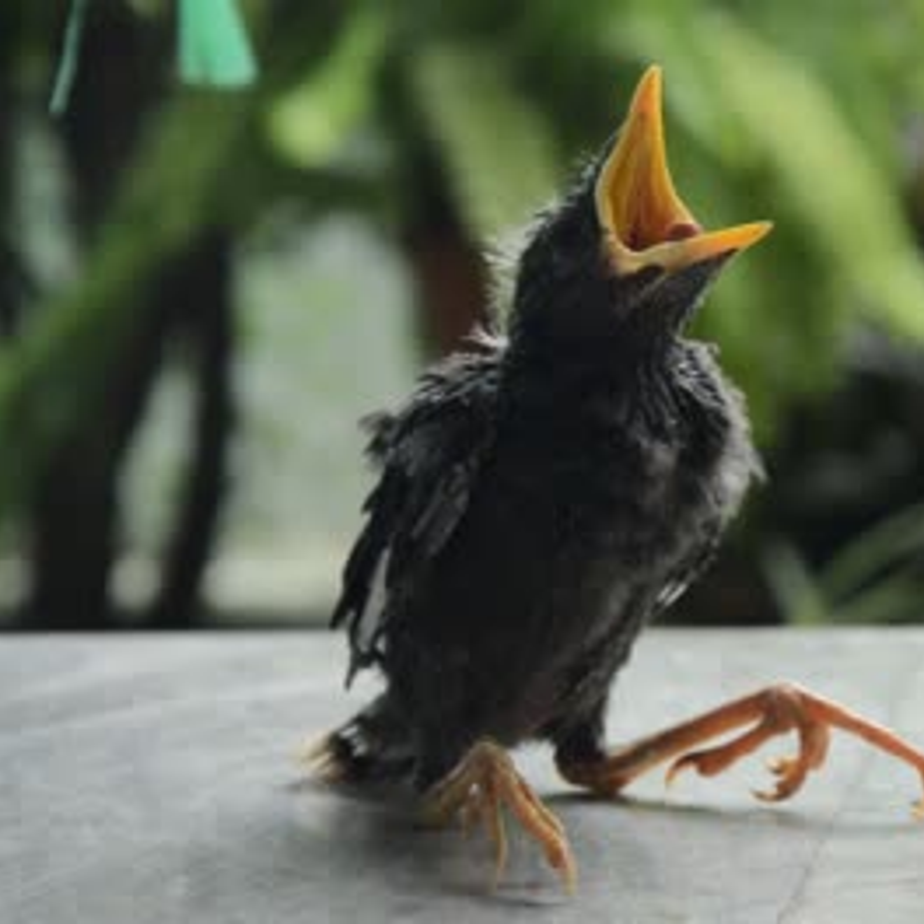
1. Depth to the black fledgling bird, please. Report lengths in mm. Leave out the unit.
430
